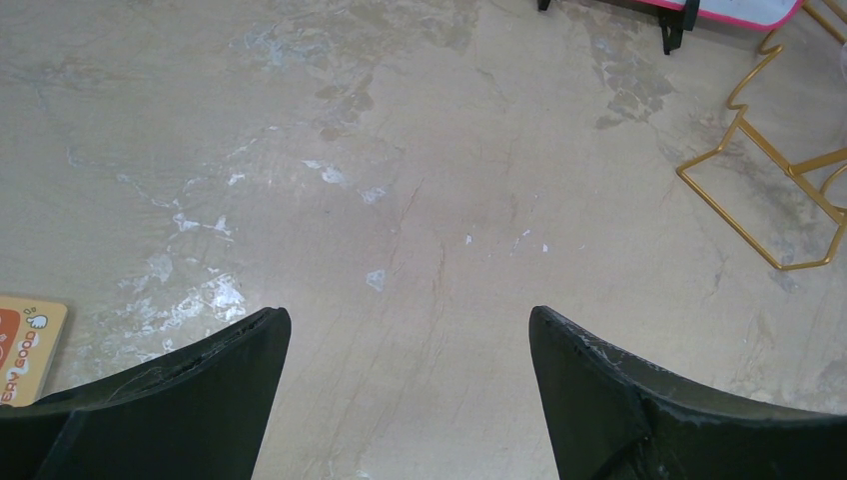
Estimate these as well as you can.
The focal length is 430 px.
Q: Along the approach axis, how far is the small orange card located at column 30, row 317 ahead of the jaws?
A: Looks like 2.7 inches.
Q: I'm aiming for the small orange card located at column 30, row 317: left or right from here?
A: left
